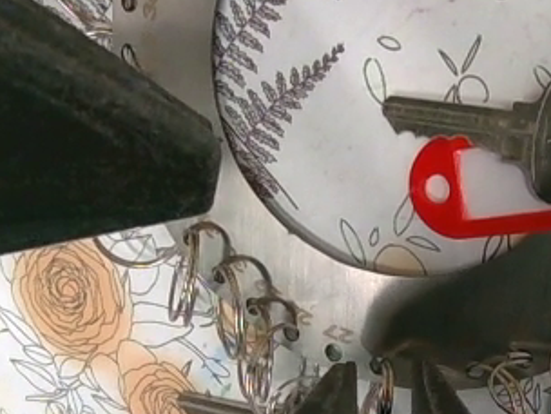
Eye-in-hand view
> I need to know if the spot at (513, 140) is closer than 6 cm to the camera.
No
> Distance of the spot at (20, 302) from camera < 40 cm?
Yes
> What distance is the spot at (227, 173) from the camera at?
17.4 cm
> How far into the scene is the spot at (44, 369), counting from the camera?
21.9 cm
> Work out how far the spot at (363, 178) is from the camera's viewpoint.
15.7 cm
